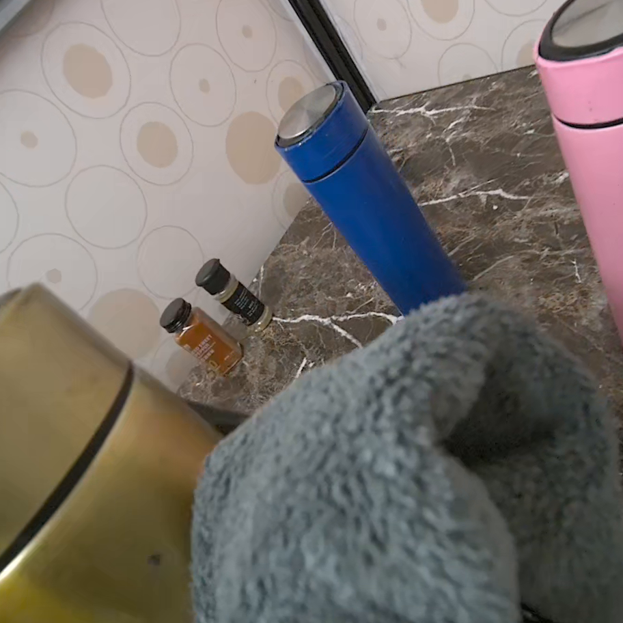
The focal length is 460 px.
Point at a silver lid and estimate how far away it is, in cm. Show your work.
Position in the image: (309, 112)
Edges: (278, 138), (339, 86)
Size in the image = √((339 - 278)² + (138 - 86)²) = 80 px
Physical size ≈ 5.3 cm
Distance from the camera = focal length · physical size / size in the image = 460 · 5.3 / 80 = 30.5 cm
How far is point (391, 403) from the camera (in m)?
0.06
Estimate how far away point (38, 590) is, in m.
0.08
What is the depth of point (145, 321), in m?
0.69
